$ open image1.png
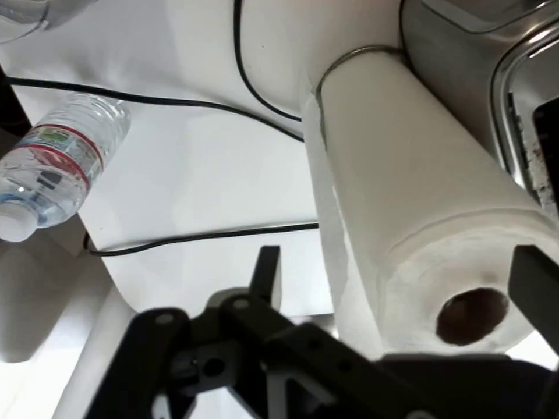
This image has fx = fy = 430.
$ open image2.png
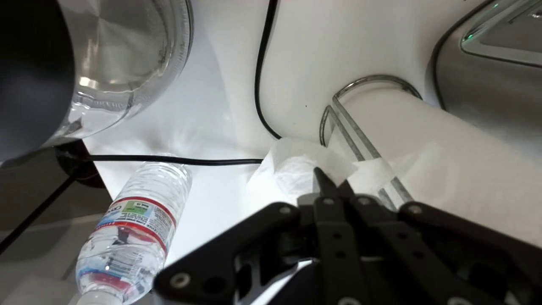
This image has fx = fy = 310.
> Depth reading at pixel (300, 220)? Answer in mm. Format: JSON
{"value_mm": 122}
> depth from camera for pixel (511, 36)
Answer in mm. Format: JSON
{"value_mm": 252}
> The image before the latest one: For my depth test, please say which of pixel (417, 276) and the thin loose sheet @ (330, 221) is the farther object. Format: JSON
{"value": "thin loose sheet @ (330, 221)"}
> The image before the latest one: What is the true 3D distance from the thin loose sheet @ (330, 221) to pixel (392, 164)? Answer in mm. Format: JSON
{"value_mm": 69}
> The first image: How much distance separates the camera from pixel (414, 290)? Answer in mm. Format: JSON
{"value_mm": 218}
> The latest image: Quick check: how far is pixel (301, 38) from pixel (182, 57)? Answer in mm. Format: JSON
{"value_mm": 125}
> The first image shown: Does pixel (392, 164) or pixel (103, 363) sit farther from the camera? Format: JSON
{"value": "pixel (103, 363)"}
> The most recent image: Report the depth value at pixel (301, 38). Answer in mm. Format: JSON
{"value_mm": 321}
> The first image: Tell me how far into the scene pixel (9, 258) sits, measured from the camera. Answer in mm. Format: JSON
{"value_mm": 862}
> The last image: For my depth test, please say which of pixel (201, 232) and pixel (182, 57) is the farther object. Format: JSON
{"value": "pixel (201, 232)"}
